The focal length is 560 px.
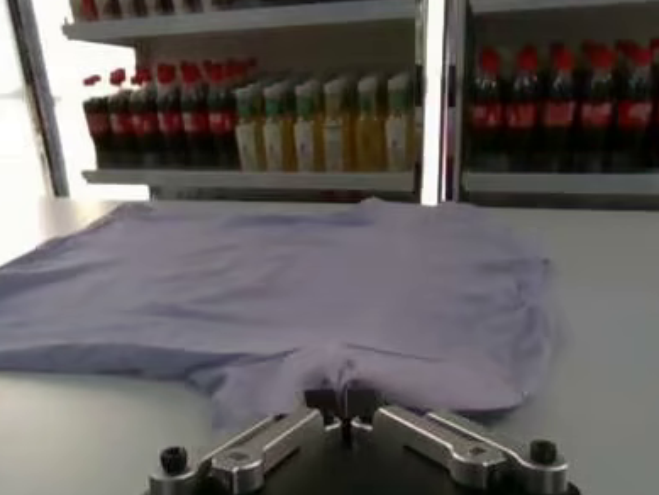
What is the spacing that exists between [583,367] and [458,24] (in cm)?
89.3

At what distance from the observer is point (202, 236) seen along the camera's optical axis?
69.5cm

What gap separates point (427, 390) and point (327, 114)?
1.022 metres

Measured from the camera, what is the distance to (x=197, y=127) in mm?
1386

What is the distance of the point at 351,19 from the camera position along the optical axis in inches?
47.93

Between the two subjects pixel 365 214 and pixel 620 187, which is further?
pixel 620 187

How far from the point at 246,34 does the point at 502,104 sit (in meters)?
0.794

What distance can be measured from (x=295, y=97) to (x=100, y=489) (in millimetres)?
1130

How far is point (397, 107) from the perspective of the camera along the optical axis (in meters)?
1.243

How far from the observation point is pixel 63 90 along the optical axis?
221.6 cm

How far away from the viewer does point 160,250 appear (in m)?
0.655

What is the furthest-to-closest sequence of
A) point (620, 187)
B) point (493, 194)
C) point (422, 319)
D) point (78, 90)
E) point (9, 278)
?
point (78, 90), point (493, 194), point (620, 187), point (9, 278), point (422, 319)

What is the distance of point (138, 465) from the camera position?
316 mm

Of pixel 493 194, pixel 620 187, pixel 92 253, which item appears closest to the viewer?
pixel 92 253

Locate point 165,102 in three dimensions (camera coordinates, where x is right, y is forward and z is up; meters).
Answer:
(-0.403, 1.391, 0.353)

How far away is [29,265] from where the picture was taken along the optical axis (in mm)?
628

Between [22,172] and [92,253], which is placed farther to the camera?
[22,172]

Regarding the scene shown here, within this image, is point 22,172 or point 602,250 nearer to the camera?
point 602,250

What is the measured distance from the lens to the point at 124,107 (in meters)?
1.427

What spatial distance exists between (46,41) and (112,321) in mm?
2098

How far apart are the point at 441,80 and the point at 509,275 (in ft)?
2.140

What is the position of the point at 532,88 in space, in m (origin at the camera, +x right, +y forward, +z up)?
(0.414, 1.159, 0.321)

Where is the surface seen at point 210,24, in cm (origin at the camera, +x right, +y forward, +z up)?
(-26.9, 129.6, 50.3)
